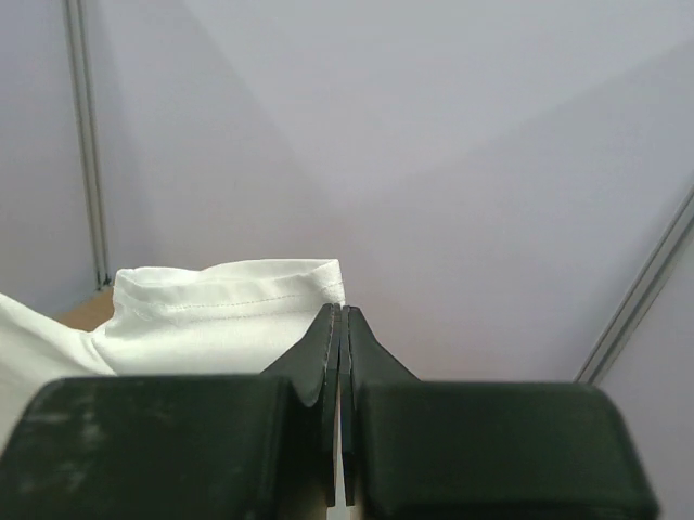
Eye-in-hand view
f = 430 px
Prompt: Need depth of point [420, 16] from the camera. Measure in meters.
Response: 0.679 metres

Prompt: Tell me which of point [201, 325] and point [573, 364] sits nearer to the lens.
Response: point [201, 325]

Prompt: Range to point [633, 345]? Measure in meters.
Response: 0.733 metres

